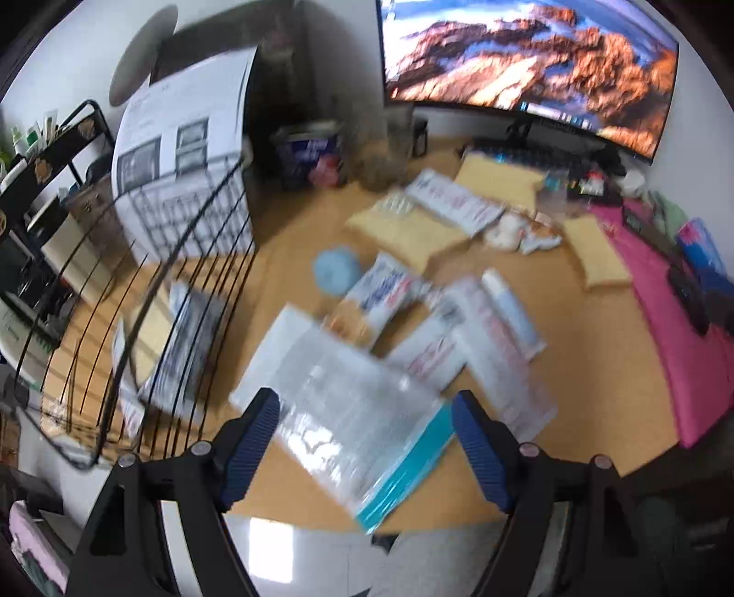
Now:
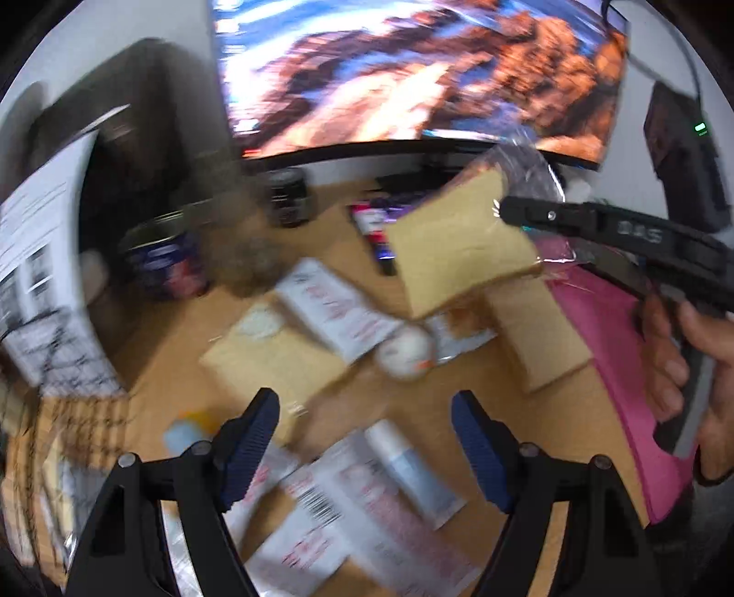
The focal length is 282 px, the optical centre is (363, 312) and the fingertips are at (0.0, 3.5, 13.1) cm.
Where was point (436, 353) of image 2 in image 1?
[523, 244]
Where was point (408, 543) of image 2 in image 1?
[509, 362]
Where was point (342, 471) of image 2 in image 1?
[467, 291]
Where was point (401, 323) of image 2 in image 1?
[504, 211]
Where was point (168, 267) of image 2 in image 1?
[314, 160]
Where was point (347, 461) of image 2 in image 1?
[470, 285]
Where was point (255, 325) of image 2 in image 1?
[395, 204]
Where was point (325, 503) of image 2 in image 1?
[454, 310]
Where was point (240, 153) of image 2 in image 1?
[385, 93]
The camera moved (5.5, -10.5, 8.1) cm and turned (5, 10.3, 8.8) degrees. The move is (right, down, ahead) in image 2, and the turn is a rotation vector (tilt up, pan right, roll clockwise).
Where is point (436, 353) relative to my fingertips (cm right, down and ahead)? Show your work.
Same point in image 1: (523, 244)
Lens distortion: too large to triangulate
Depth by eye: about 21.9 cm
Right of the camera: about 5.8 cm
Down from the camera: about 3.3 cm
Offset = (right, down, depth) - fingertips = (5.8, 3.3, 21.9) - (0.0, 3.5, 13.1) = (5.8, -0.2, 8.8) cm
Between the fingers? no
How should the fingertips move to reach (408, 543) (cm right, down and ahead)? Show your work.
Same point in image 1: (509, 362)
Lens distortion: too large to triangulate
Depth by eye: about 13.1 cm
Right of the camera: about 2.8 cm
Down from the camera: about 14.4 cm
Offset = (right, down, depth) - fingertips = (2.8, 14.4, 13.1) - (0.0, 3.5, 13.1) = (2.8, 10.9, 0.0) cm
Between the fingers? no
